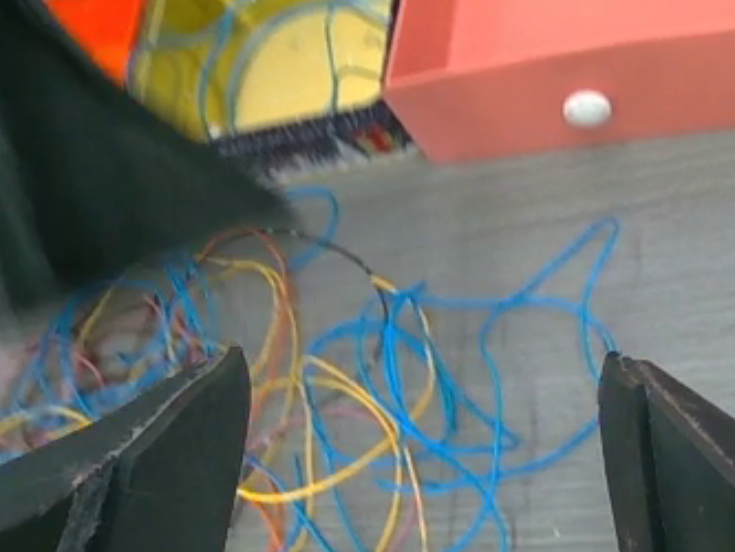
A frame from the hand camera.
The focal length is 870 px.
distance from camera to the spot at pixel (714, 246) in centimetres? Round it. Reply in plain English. The spot at pixel (714, 246) sits about 37 centimeters away.
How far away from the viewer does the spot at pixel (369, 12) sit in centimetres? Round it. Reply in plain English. Approximately 52 centimeters.
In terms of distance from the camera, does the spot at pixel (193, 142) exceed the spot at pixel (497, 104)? No.
